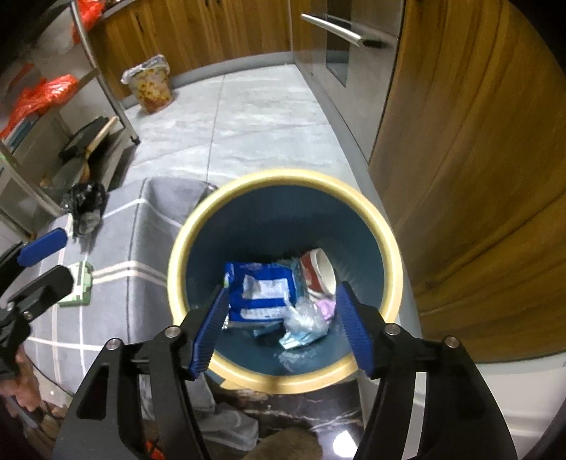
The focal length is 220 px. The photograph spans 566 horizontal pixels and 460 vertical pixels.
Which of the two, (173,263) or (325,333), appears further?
(325,333)

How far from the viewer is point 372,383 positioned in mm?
295

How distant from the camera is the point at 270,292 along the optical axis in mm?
366

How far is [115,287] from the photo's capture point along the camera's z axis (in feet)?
0.82

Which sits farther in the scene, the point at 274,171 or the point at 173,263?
the point at 274,171

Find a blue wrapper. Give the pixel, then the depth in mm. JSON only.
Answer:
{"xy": [260, 292], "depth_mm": 349}

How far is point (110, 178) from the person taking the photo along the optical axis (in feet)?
1.97

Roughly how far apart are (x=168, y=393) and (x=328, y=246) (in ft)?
1.16

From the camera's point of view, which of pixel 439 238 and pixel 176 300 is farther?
pixel 439 238

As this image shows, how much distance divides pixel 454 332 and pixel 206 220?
382 mm

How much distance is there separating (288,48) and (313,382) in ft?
4.91

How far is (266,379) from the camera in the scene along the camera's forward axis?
0.559 feet

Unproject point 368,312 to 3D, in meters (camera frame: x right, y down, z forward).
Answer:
(0.038, 0.035, 0.088)

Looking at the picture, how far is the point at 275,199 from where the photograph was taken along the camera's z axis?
0.30 metres

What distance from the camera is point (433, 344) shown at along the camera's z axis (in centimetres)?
6.4

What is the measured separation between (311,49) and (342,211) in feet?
2.63

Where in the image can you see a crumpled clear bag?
[306,315]

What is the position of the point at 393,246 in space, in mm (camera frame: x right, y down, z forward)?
(121, 14, 218)

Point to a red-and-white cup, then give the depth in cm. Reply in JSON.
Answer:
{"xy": [320, 271], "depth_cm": 39.8}

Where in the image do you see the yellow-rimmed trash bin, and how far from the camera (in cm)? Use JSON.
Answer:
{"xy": [393, 269], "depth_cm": 20.8}

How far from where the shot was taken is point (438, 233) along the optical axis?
0.851 feet
